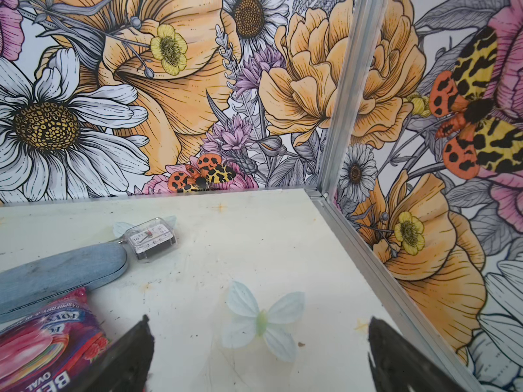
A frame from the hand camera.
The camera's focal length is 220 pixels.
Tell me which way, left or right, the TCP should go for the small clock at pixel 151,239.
Left.
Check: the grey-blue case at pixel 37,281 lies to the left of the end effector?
Yes.
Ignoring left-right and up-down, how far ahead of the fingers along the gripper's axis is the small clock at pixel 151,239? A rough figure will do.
21cm.
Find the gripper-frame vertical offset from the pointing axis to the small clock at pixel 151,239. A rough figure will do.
10cm down.
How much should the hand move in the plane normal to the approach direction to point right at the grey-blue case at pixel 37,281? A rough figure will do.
25cm left, 10cm down.
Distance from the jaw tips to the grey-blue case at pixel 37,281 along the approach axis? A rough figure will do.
13cm.
